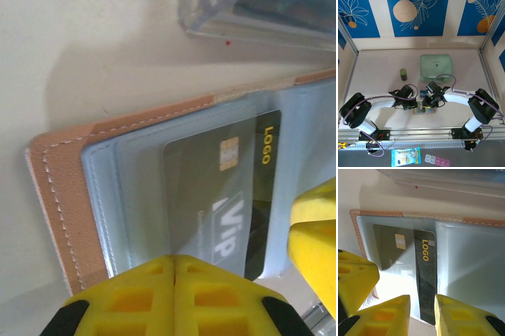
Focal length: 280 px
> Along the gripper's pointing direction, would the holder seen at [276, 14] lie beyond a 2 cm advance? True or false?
true
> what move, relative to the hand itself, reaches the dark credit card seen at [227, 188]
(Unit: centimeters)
1.9 to the right, 2.1 up, 1.8 forward
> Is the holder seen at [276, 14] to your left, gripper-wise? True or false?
false
